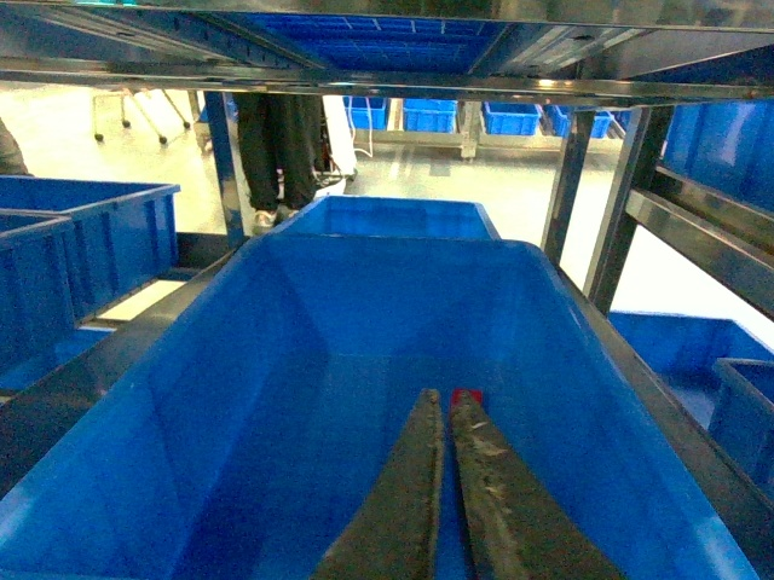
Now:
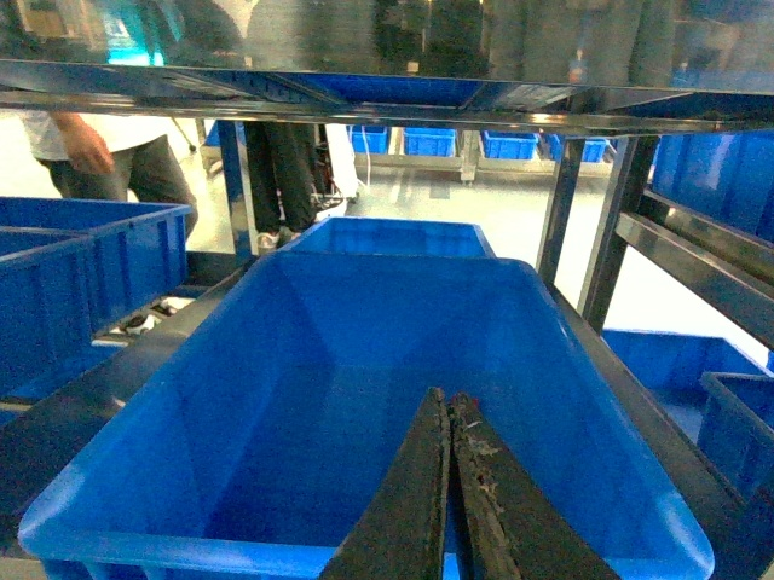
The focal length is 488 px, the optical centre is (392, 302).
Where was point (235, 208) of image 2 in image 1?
[226, 187]
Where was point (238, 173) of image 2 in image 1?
[228, 150]
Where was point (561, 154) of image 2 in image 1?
[568, 129]
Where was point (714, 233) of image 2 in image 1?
[731, 211]
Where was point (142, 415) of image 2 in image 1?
[107, 422]
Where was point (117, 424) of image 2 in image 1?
[77, 435]
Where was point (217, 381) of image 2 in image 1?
[199, 376]
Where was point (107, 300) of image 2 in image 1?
[91, 284]
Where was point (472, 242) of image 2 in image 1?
[474, 222]
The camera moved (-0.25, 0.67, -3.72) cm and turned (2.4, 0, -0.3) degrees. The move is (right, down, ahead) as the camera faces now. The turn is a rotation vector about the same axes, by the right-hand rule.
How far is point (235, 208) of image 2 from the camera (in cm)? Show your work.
In image 1: (226, 187)
Lens distortion: small
Without the rotation = (226, 187) rotated by (-2.4, 0, 0.3) degrees = (228, 208)
Shift in x = 228 − 235 = -7 px, too small to triangulate
Estimated depth ≈ 103.8 cm
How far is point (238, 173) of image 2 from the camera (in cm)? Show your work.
In image 1: (228, 150)
Lens distortion: small
Without the rotation = (228, 150) rotated by (-2.4, 0, 0.3) degrees = (231, 171)
Shift in x = 231 − 238 = -7 px, too small to triangulate
Estimated depth ≈ 99.7 cm
